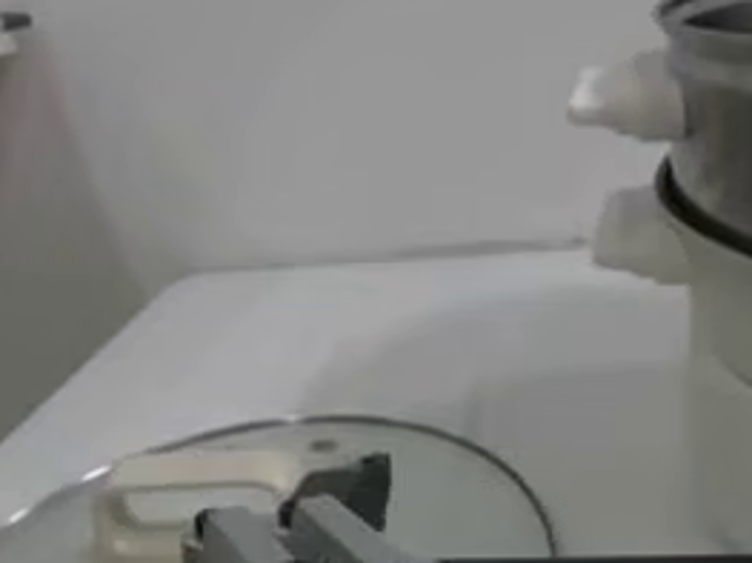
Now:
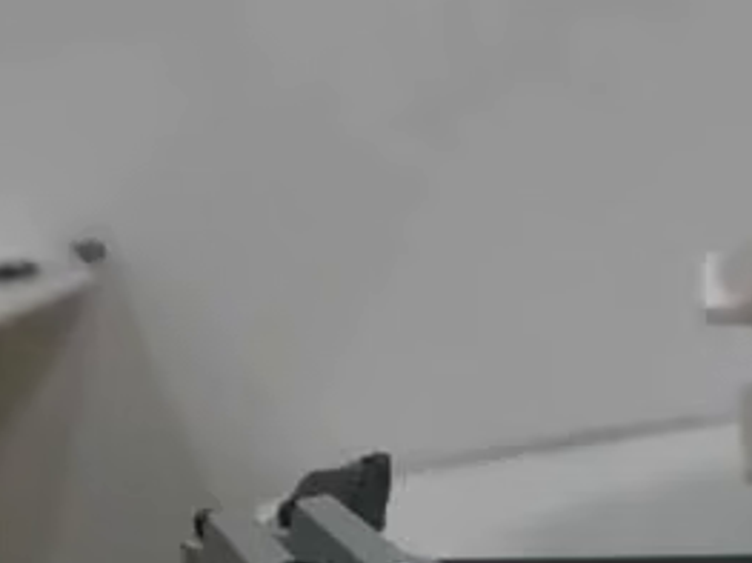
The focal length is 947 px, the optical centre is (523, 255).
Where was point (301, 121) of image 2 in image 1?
out of view
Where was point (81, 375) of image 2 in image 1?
[5, 143]
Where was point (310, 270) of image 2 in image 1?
[238, 60]
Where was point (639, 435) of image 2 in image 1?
[541, 249]
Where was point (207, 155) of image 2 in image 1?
out of view
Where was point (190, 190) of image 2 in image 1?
out of view
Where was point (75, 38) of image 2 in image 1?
out of view
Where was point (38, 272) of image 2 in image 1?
out of view
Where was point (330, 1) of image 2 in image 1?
out of view
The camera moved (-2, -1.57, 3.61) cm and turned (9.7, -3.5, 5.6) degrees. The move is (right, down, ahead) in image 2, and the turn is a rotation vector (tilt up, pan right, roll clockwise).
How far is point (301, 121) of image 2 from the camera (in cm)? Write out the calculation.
Match in image 1: out of view, so can't triangulate
Depth ≈ 70.4 cm
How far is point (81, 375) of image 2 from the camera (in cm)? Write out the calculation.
Match in image 1: (5, 143)
Lens distortion: small
With the camera's turn undone = (5, 143) rotated by (-9.7, 3.5, -5.6) degrees = (78, 351)
Shift in y = 351 - 375 = -24 px
Pixels from centre = 351 - 255 = 96 px
Depth = (focal length * move down - pixels from centre * move ahead) / shift = (947 * (-1.57) - 96 * 3.61) / (-24) = (-1486.79 - 346.56) / (-24) = -1833.35 / (-24) = 76.4 cm
